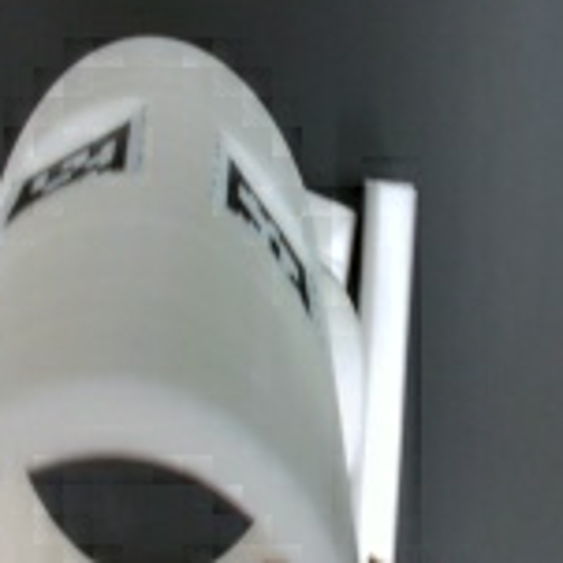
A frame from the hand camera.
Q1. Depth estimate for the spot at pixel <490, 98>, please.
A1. Looks like 35.1 centimeters.

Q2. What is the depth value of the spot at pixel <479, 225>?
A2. About 35.6 centimeters.

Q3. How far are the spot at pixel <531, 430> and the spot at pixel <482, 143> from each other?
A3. My estimate is 10.9 centimeters.

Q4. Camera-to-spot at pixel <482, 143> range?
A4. Roughly 35.2 centimeters.

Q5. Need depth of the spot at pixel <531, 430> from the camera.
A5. Looks like 36.9 centimeters.

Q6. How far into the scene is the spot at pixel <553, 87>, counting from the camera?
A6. Somewhere near 35.5 centimeters.

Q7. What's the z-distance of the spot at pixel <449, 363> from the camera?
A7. The camera is 36.0 centimeters from the spot at pixel <449, 363>.

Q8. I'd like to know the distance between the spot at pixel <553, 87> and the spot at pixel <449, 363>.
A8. They're about 11.4 centimeters apart.

